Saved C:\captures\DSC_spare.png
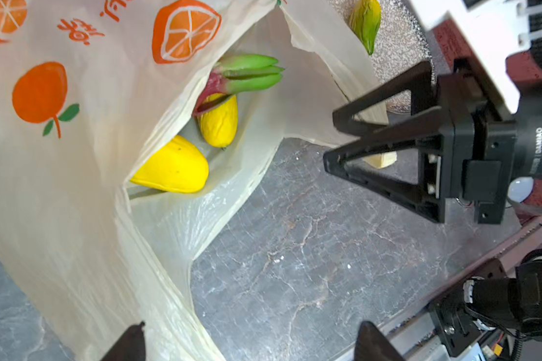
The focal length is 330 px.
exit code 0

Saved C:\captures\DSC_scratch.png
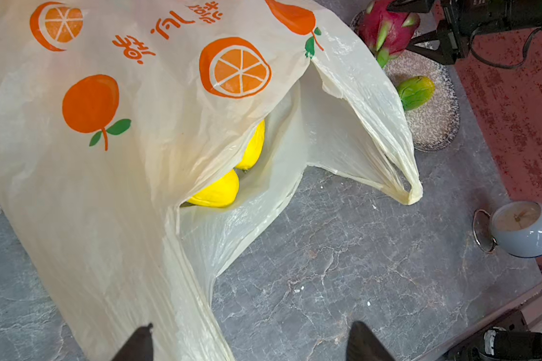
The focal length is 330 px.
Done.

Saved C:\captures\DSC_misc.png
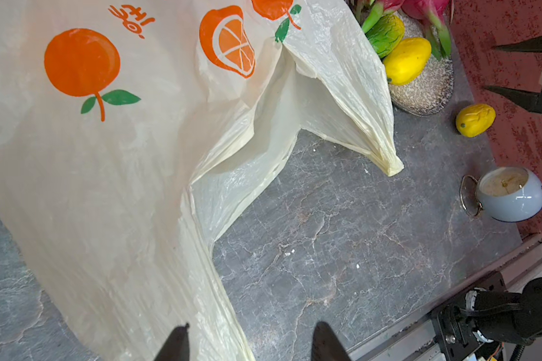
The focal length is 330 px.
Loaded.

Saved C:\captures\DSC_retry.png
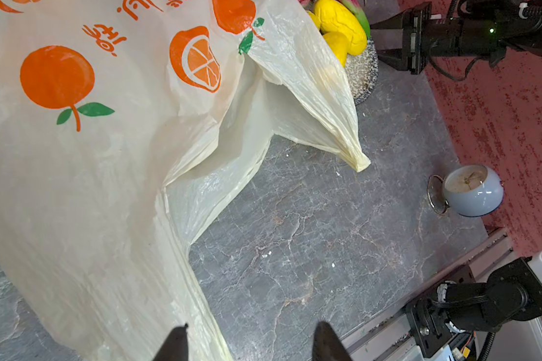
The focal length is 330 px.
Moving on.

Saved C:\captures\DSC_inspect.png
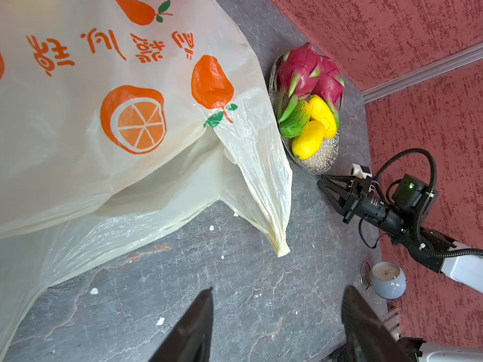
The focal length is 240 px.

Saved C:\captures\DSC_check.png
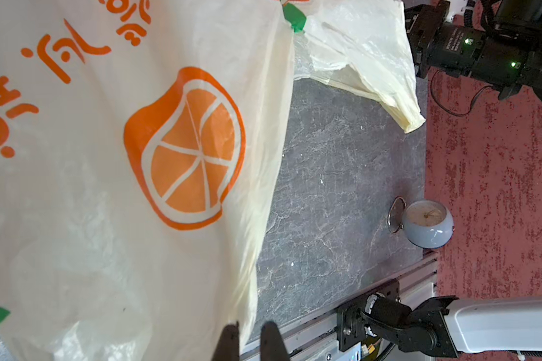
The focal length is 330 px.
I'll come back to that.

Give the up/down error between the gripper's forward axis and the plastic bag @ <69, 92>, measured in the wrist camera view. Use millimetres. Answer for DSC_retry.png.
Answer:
28 up
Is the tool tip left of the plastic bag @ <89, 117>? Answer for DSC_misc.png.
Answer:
no
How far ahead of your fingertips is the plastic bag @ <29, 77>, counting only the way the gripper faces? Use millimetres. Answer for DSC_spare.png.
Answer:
146
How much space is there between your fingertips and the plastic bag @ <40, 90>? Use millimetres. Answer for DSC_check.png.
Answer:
122
